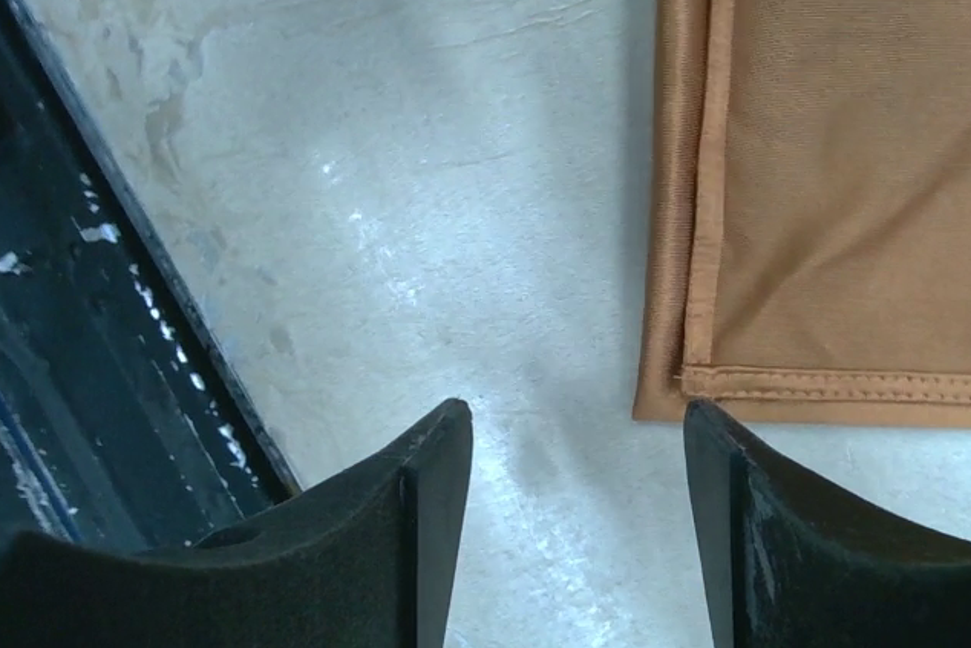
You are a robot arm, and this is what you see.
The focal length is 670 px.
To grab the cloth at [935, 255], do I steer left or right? My answer: right.
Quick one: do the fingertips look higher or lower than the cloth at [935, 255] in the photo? The fingertips are lower in the photo.
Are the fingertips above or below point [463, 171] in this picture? The fingertips appear below point [463, 171] in the picture.
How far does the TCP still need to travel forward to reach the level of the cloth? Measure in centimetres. It's 4.6 centimetres.
